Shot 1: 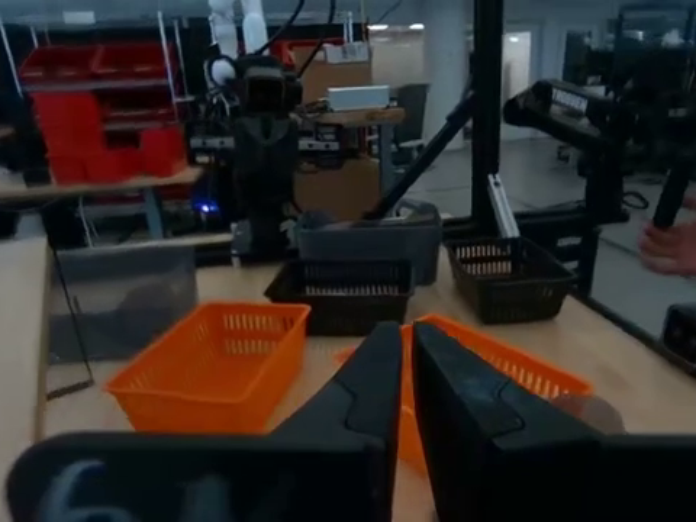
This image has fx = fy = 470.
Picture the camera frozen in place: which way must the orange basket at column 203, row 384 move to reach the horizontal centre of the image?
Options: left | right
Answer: right
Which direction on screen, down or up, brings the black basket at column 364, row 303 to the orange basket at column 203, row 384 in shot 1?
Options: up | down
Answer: down
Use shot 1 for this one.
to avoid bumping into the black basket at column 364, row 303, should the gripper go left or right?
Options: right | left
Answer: right
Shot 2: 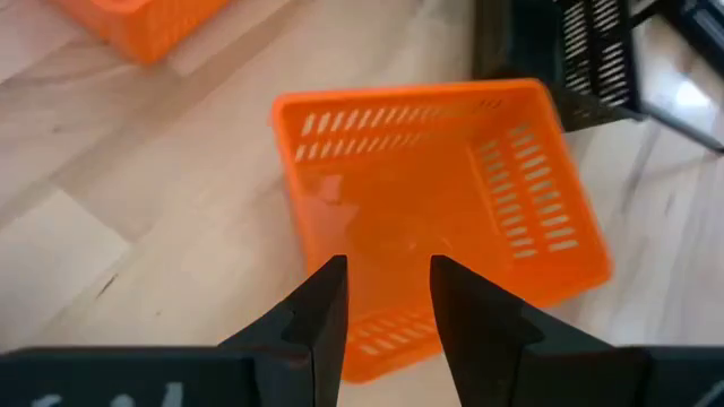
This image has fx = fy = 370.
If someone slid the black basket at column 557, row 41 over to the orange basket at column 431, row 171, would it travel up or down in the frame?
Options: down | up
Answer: down
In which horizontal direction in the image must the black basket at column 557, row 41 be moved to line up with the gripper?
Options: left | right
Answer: left
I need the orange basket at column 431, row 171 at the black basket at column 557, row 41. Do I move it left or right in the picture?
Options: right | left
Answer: right
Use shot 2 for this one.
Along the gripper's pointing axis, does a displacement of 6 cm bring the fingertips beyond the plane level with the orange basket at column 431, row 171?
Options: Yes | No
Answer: No
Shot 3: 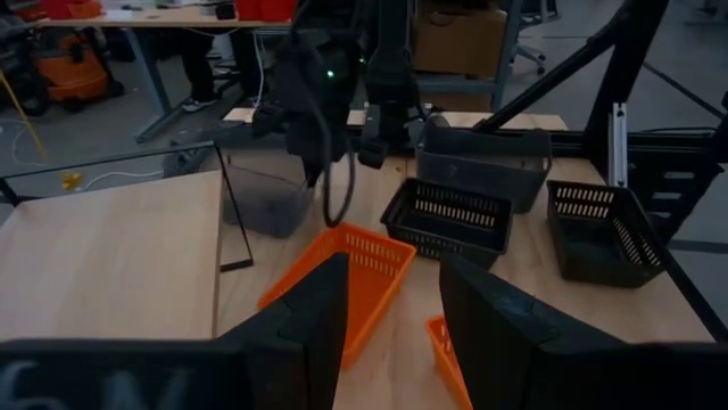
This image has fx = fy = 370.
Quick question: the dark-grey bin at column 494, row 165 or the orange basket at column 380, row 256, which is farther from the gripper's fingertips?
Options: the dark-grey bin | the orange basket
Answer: the dark-grey bin
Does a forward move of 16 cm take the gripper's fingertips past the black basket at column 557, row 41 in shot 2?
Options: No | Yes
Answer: No
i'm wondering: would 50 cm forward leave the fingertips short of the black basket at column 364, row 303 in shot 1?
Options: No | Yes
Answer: No
